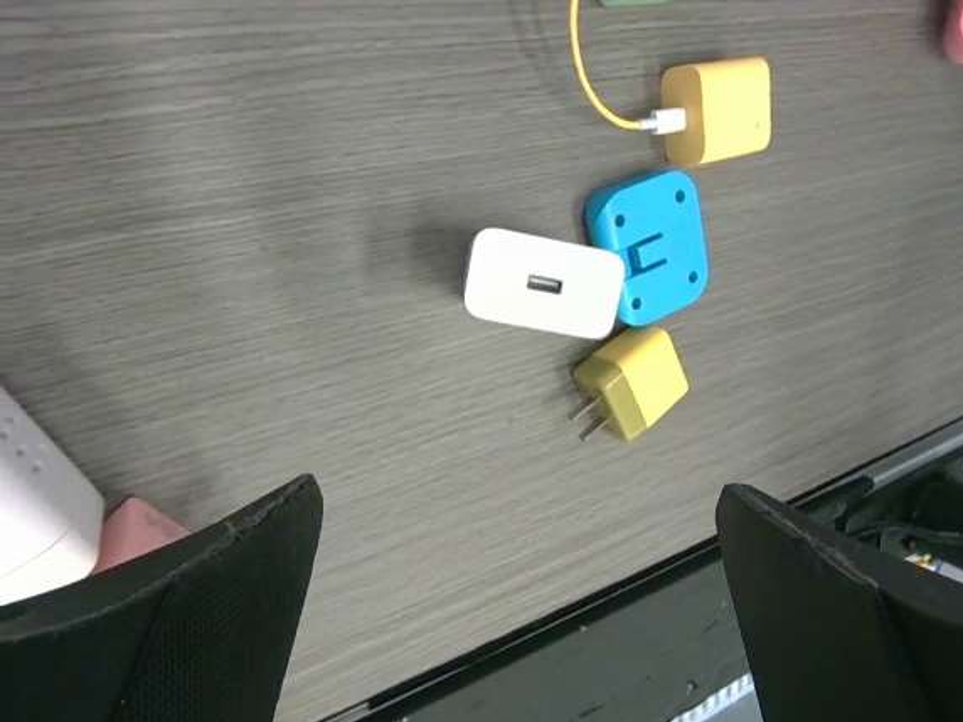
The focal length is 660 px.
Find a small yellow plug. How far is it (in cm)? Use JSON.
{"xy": [630, 382], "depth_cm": 30.9}
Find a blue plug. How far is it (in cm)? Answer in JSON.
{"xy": [650, 246], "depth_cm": 30.6}
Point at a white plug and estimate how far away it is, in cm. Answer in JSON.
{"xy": [541, 283], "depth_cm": 23.1}
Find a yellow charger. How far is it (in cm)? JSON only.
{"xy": [718, 110], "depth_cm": 29.0}
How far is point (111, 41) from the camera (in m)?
0.201
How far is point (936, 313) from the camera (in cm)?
47.1
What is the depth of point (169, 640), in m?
0.085
